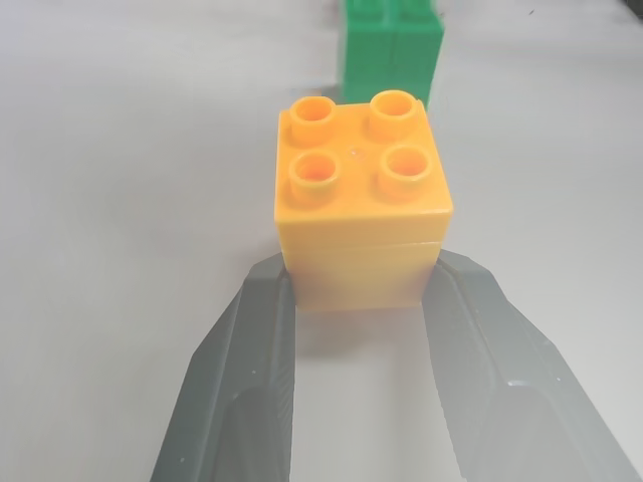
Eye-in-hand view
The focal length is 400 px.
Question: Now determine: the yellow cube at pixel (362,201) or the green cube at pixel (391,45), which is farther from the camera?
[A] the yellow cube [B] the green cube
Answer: B

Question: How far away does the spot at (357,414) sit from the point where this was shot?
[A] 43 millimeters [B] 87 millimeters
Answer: B

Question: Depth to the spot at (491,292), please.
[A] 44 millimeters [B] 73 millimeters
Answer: B

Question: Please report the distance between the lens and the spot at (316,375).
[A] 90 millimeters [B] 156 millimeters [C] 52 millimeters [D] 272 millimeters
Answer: A

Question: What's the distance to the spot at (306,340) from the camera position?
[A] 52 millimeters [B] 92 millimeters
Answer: B

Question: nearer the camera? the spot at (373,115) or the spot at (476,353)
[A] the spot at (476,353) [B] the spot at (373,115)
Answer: A

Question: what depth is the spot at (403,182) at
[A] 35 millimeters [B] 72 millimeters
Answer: B

